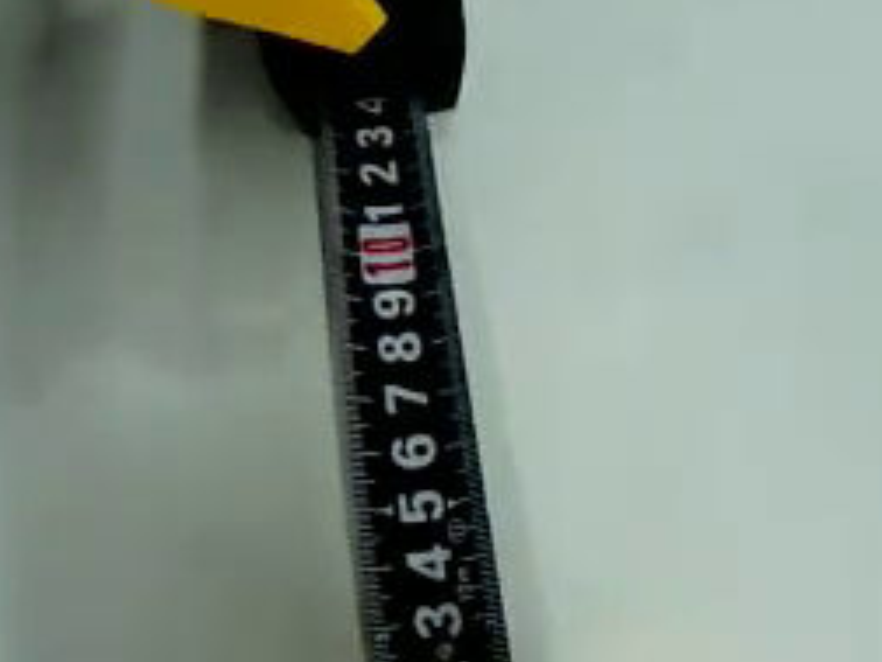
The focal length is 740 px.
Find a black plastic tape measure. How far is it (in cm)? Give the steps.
Position in the image: (432, 600)
Endpoints: (349, 453), (474, 434)
Apparent size = sqrt((474 - 349)^2 + (453 - 434)^2) = 126 px
True size: about 2.1 cm
Distance from the camera = focal length * true size / apparent size = 740 * 2.1 / 126 = 12.3 cm
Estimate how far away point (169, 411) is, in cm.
14.8
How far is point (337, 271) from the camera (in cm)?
13.5
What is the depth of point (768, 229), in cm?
15.0
